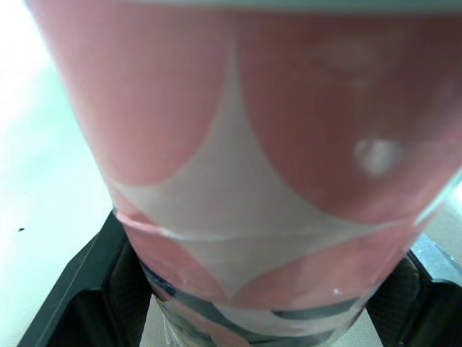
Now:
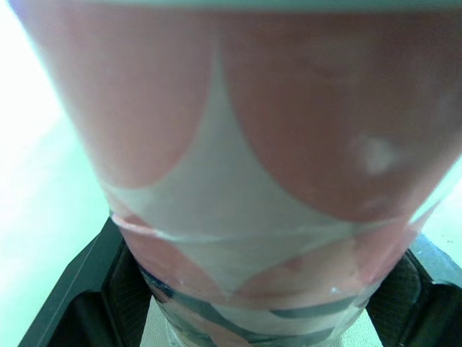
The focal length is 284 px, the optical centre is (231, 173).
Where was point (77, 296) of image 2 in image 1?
on the gripper
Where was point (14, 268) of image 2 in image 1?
out of view
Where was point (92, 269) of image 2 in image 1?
on the gripper
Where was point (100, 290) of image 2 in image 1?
on the gripper
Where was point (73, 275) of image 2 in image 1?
on the gripper
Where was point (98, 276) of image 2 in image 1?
on the gripper
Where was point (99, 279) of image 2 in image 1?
on the gripper
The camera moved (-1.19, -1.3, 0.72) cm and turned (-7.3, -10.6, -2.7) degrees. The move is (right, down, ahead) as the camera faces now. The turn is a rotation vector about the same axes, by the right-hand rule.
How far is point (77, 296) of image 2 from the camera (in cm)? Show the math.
In image 1: it moves with the camera, so can't triangulate
Depth ≈ 5.7 cm
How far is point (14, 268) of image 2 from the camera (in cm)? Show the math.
In image 1: out of view, so can't triangulate
Depth ≈ 10.8 cm
